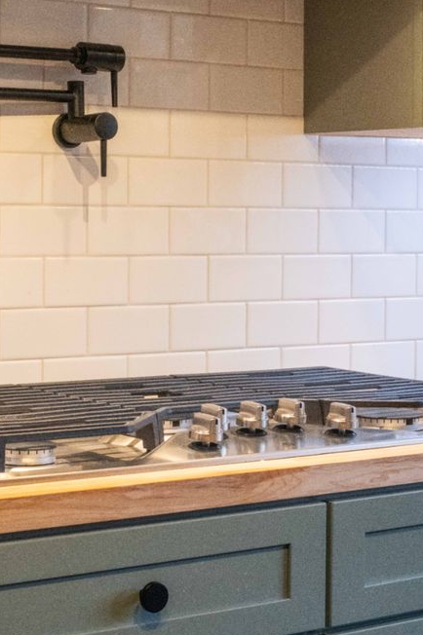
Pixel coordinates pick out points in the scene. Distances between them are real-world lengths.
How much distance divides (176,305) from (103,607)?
979mm

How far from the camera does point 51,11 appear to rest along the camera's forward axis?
7.95 feet

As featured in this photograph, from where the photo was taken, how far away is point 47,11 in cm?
242

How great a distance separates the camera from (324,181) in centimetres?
278

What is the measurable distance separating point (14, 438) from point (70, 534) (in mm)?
145

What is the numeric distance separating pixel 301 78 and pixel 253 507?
3.86 ft

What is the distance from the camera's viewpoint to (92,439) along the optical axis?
2053 millimetres

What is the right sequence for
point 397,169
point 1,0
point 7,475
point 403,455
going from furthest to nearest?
1. point 397,169
2. point 1,0
3. point 403,455
4. point 7,475

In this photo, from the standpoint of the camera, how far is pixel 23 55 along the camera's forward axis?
236 centimetres

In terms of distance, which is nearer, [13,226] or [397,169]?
[13,226]

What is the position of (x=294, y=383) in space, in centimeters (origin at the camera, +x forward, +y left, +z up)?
(244, -15, -12)

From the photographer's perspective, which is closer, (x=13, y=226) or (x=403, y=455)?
(x=403, y=455)

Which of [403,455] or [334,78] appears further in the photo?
[334,78]

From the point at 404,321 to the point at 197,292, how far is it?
52 centimetres

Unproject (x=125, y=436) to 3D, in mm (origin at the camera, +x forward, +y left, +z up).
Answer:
(2048, 131, -181)

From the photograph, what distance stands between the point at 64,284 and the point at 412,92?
747 millimetres

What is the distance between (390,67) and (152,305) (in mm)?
642

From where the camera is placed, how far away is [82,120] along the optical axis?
7.85ft

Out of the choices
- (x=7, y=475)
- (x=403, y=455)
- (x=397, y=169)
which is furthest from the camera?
(x=397, y=169)

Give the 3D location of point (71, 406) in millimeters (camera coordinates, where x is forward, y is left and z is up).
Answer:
(2037, 212, -135)

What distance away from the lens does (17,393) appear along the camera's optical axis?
224cm

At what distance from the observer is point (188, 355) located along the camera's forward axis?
262cm

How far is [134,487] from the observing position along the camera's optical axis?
1714 mm
